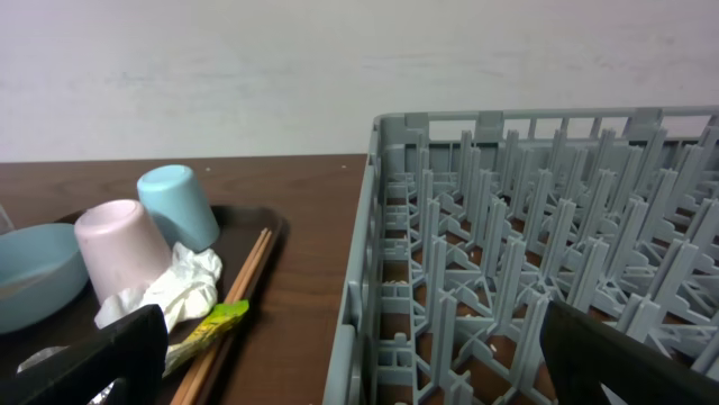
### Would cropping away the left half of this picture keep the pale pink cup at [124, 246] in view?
no

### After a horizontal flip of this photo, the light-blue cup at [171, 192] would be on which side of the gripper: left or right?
right

